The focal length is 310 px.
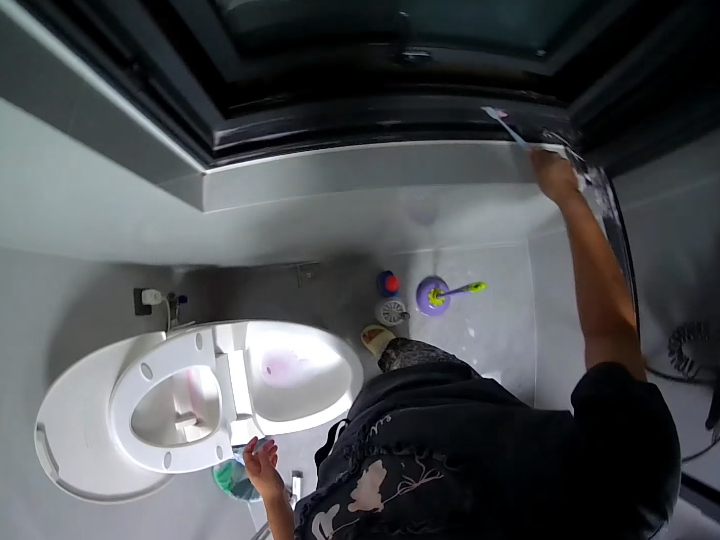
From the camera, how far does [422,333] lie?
53.15 inches

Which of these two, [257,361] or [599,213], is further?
[257,361]

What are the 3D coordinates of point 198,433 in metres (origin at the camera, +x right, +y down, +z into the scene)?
(-0.492, 0.504, 0.772)

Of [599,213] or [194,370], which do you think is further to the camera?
[194,370]

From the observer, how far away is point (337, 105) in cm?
43.8

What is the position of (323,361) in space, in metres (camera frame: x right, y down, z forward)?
(-0.138, 0.353, 1.157)

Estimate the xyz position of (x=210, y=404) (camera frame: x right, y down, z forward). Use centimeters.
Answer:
(-46.0, 41.9, 82.4)

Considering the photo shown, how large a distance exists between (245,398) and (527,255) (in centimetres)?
134.2

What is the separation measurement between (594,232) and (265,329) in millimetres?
1057

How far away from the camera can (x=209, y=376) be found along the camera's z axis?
2.713ft

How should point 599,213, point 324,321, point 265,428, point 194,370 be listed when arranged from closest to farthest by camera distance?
point 599,213 → point 194,370 → point 265,428 → point 324,321

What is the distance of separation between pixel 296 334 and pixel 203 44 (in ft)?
3.301

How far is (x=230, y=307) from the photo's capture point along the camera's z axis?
1.283 meters

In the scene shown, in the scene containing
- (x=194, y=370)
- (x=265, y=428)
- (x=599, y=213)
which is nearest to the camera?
(x=599, y=213)

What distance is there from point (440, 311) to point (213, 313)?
100.0cm

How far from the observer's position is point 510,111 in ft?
1.498

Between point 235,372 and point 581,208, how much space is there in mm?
972

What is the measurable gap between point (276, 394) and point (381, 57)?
108.1 centimetres

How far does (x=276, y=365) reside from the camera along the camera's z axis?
1.111 meters

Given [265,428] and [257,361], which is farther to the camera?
[257,361]

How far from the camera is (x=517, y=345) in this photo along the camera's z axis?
1351 mm

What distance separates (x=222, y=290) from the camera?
4.082 ft

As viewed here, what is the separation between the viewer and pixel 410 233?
129.5 centimetres
